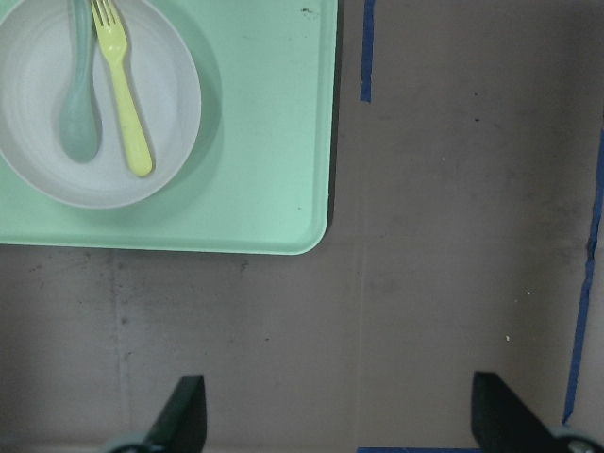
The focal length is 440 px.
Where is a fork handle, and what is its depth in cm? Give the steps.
Position in the image: (139, 159)
Endpoints: (111, 65), (143, 175)
Span in the image = sqrt((143 - 111)**2 + (175 - 65)**2) = 115 px
True span ~ 10.4 cm
Distance = focal length * true span / span in the image = 440 * 10.4 / 115 = 39.8 cm
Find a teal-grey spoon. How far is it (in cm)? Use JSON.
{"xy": [78, 126], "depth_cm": 41.6}
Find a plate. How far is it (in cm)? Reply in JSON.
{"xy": [36, 33], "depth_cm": 39.6}
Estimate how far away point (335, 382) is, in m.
0.47
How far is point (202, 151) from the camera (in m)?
0.42
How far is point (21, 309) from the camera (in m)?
0.45
